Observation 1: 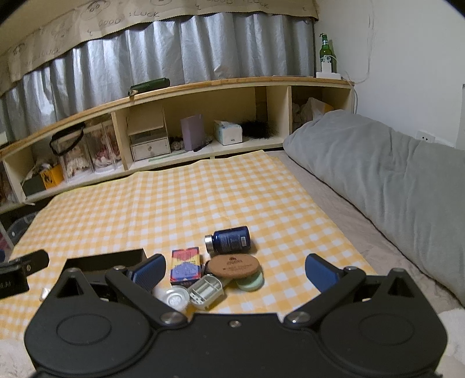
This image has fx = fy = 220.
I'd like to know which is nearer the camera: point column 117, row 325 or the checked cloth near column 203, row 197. point column 117, row 325
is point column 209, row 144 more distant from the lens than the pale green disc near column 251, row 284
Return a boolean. true
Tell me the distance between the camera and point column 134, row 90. 25.4 in from the camera.
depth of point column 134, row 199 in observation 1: Roughly 25.4 in.
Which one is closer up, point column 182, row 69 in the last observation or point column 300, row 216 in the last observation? Point column 300, row 216 in the last observation is closest.
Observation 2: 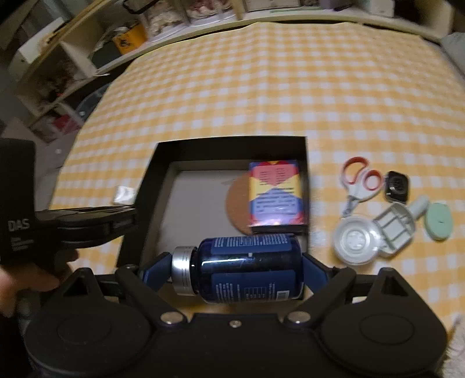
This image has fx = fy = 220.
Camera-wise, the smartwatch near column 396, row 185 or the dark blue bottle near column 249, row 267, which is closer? It looks like the dark blue bottle is nearer.
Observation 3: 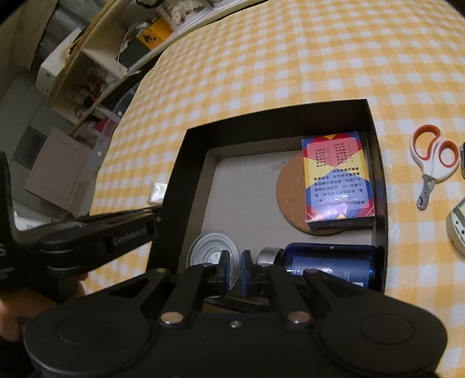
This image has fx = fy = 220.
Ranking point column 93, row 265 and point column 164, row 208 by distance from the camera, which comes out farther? Point column 164, row 208 is the farther one.
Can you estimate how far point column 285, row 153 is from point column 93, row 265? Approximately 8.6 in.
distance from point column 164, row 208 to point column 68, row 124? 62.6 in or so.
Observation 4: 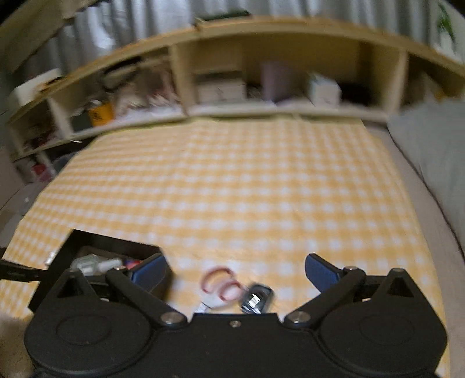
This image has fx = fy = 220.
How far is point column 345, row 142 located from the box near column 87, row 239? Roughly 24.3 in in a straight line.
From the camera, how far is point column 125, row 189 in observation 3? Roughly 15.3 in from the viewpoint.
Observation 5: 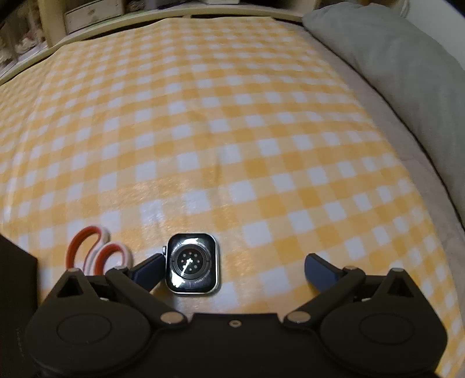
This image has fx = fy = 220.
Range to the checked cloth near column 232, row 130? The camera is 8.3 in from the checked cloth near column 232, row 130.
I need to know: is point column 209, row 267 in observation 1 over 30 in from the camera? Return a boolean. false
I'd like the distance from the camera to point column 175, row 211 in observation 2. Maybe 12.0 in.
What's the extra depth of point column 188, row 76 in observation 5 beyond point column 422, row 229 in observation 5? Roughly 2.5 in.
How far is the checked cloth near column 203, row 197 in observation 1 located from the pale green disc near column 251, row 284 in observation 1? My estimate is 13.4 in.
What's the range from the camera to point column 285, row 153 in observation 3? Depth: 9.5 in.
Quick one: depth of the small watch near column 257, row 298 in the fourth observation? Somewhere near 10.5 in.
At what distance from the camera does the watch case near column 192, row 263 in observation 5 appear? It's roughly 5.3 in from the lens.
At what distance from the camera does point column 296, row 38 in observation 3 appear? Approximately 11.3 in.
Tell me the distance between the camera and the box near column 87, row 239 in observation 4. It's 12.4 in away.
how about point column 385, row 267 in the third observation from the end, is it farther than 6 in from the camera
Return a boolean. false
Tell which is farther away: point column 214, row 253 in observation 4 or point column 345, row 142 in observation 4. Point column 345, row 142 in observation 4, I'd say.
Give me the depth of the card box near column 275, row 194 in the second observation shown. I'd say 9.9 in.
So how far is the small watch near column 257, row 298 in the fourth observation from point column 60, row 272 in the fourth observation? My estimate is 13.3 in.
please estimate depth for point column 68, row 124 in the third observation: I'd estimate 45.0 in.
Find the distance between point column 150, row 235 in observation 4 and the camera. 14.6 in or so.
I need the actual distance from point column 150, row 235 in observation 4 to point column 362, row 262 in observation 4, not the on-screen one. Looks like 14.2 in.
